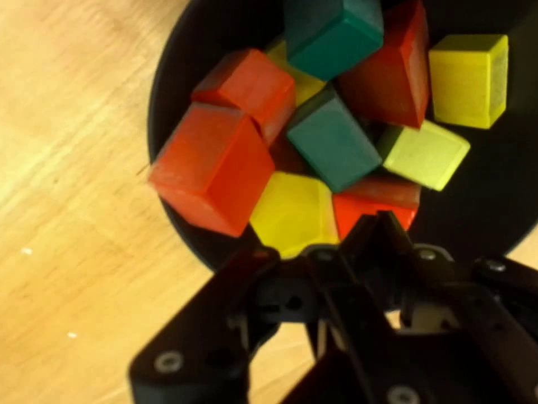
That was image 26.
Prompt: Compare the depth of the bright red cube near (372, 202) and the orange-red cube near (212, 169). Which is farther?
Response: The bright red cube is the farther one.

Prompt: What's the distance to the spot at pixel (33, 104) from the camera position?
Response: It's roughly 21.4 centimeters from the lens.

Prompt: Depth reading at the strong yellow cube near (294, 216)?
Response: I'd estimate 19.4 centimeters.

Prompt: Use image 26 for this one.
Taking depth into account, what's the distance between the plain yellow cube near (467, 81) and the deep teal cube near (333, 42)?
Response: 6.4 centimeters

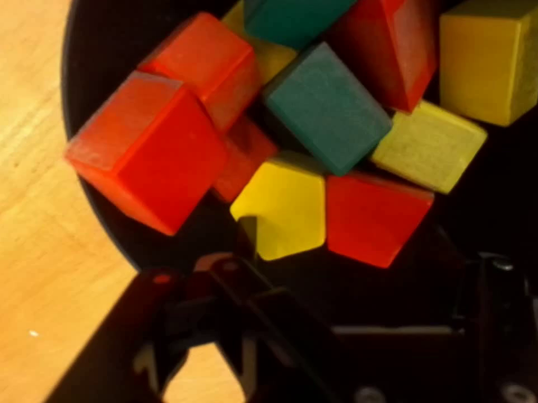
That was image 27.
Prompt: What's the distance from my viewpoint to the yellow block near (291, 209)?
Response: I'd say 15.3 centimeters.

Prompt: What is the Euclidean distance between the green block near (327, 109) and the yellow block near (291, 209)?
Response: About 3.9 centimeters apart.

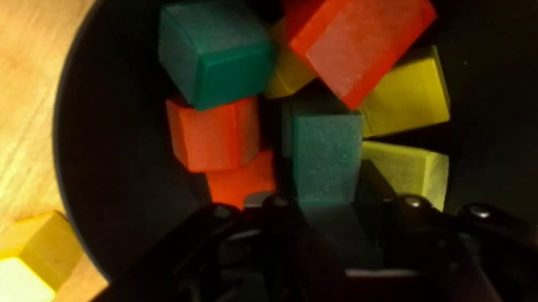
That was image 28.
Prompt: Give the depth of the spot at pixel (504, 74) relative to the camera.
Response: The depth is 14.8 centimeters.

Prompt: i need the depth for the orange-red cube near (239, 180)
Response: Looks like 17.3 centimeters.

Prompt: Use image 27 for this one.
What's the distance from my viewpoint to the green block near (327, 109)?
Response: Roughly 13.9 centimeters.

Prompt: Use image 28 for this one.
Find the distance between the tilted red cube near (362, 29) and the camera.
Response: It's about 13.5 centimeters away.

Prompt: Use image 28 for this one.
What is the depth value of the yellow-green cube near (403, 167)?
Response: Looks like 16.7 centimeters.

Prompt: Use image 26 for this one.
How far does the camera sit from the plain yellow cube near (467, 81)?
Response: It's roughly 17.1 centimeters from the lens.

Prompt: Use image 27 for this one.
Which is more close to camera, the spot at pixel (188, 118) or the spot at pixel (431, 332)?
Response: The closer one is the spot at pixel (431, 332).

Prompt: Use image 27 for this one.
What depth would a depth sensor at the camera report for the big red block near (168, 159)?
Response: It's roughly 13.0 centimeters from the lens.

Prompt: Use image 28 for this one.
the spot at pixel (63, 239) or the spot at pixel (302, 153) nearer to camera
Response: The spot at pixel (302, 153), by the look of it.

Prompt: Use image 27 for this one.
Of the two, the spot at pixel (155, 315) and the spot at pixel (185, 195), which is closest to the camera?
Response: I'd say the spot at pixel (155, 315).

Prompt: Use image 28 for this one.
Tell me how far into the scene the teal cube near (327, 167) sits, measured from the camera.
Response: Its depth is about 15.9 centimeters.

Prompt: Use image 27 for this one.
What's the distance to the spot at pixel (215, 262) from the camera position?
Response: 12.2 centimeters from the camera.

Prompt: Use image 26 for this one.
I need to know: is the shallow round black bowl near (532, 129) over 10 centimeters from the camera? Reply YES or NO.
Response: YES

